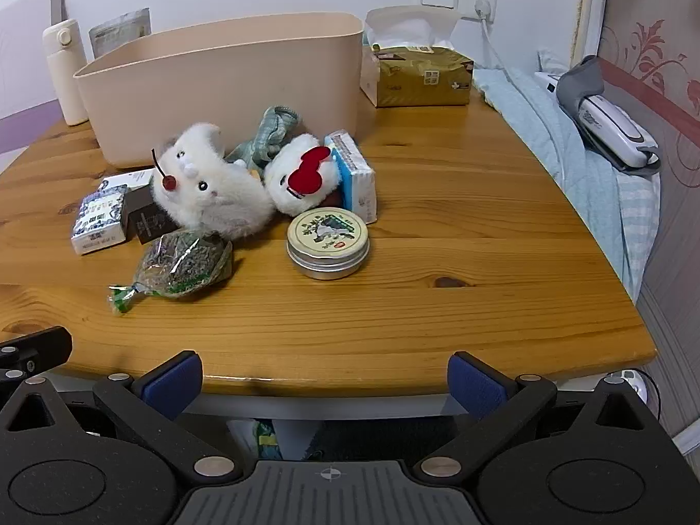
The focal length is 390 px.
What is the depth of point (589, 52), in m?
0.632
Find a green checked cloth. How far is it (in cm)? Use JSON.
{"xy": [272, 136], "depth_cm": 27.6}
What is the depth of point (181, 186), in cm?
24.5
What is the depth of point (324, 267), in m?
0.238
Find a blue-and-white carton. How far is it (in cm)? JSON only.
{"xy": [354, 174], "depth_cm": 25.2}
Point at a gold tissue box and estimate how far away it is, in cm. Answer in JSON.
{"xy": [418, 76], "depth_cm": 42.6}
